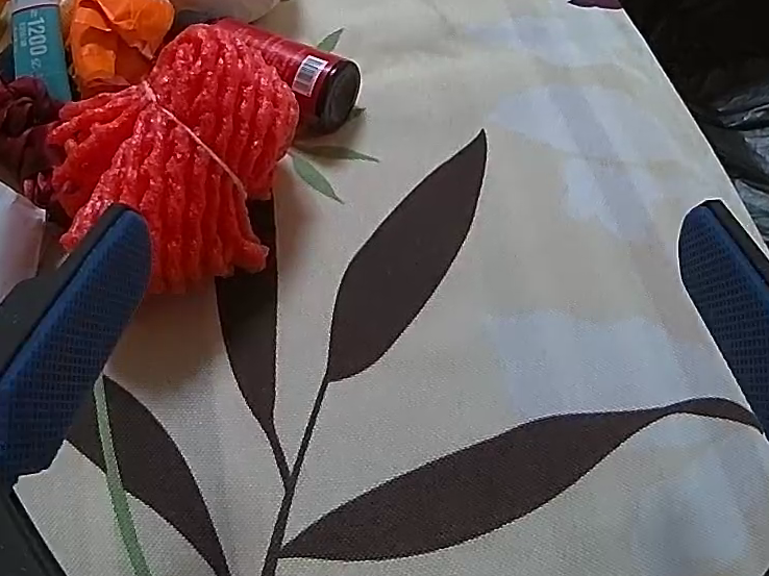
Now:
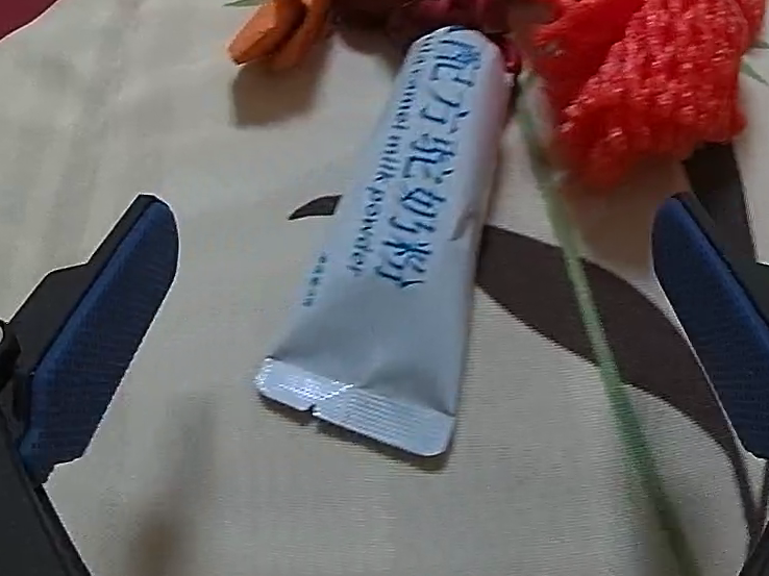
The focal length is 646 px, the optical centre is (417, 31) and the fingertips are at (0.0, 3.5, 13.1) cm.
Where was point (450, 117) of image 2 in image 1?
out of view
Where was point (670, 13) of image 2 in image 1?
[129, 158]
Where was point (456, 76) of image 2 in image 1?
out of view
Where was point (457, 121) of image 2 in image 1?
out of view
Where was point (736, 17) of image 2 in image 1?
[203, 157]
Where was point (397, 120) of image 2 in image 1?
out of view
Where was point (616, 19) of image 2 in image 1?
[100, 167]
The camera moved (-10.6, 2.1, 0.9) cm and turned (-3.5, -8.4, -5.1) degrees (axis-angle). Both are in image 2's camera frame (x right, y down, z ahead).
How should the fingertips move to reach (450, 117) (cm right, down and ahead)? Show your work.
In image 1: out of view, so can't triangulate
Depth by eye ≈ 13.8 cm
Right of the camera = (x − centre x) × depth / focal length = (450 − 417) × 13.8 / 646 = 0.7 cm
Down from the camera = (y − centre y) × depth / focal length = (117 − 31) × 13.8 / 646 = 1.8 cm
Offset = (right, down, depth) − fingertips = (0.7, 1.8, 13.8) − (0.0, 3.5, 13.1) = (0.7, -1.7, 0.7) cm
Would the fingertips close on that exact spot? maybe
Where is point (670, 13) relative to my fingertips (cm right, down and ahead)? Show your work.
In image 1: (129, 158)
Lens distortion: too large to triangulate
Depth by eye ≈ 14.0 cm
Right of the camera ≈ 5.8 cm
Down from the camera ≈ -0.4 cm
Offset = (right, down, depth) − fingertips = (5.8, -0.4, 14.0) − (0.0, 3.5, 13.1) = (5.8, -3.9, 0.9) cm
Would the fingertips close on that exact spot? no
